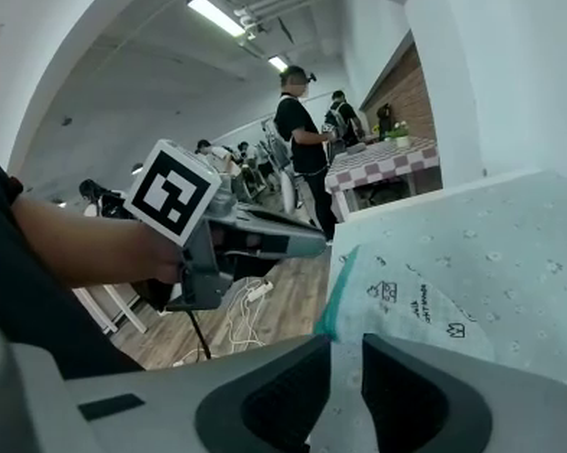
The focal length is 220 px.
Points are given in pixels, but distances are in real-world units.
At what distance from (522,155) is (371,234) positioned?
24.09 inches

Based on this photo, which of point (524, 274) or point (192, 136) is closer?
point (524, 274)

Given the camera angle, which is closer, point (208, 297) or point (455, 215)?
point (208, 297)

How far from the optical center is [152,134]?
450.4cm

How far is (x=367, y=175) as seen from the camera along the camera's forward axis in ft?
4.011

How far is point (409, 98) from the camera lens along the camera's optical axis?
1541 millimetres

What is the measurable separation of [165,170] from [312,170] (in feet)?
5.132

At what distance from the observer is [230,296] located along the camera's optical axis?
2078 mm

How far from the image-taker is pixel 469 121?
49.2cm

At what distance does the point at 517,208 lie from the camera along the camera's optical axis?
27.5cm

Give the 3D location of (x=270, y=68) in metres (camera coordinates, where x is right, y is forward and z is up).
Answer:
(-0.450, 4.260, 3.412)

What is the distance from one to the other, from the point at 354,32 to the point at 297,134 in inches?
82.01

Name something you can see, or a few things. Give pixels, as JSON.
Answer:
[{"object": "pouch", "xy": [410, 292]}]

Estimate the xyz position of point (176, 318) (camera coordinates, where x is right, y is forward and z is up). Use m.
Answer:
(-1.104, 2.117, -0.897)

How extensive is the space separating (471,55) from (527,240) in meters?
0.571

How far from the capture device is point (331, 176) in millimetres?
1290

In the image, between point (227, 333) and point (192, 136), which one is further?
point (192, 136)

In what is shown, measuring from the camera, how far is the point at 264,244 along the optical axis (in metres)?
0.222
